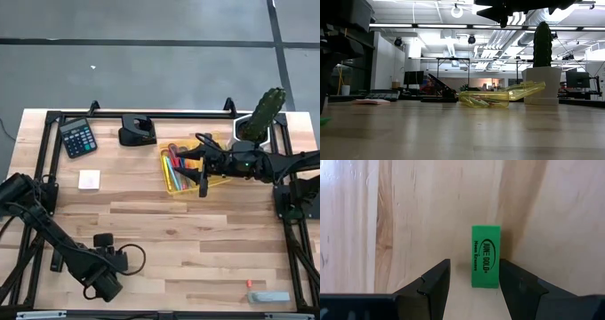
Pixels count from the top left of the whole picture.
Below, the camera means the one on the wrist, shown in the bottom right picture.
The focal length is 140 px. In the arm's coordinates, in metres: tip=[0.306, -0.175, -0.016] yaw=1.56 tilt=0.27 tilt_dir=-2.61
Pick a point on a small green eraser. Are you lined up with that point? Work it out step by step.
Small green eraser: at (485, 262)
Going straight down, the gripper lands at: (476, 266)
Offset right in the image ~ 0.007 m
Offset up in the image ~ 0.008 m
Image right, in the arm's axes = (cos(yaw), sin(yaw)) = (cos(1.56), sin(1.56)) = (0.011, 1.000)
Image up, in the arm's axes = (-sin(yaw), cos(yaw)) = (-1.000, 0.011)
Move = offset right * image right + offset up * image up = 0.007 * (0.011, 1.000) + 0.008 * (-1.000, 0.011) = (-0.008, 0.007) m
Goal = tip + move = (0.306, -0.175) + (-0.008, 0.007) = (0.298, -0.168) m
Length of the move = sqrt((-0.008)**2 + 0.007**2) = 0.011 m
Lined up (within 0.02 m)? 0.011 < 0.02, so yes
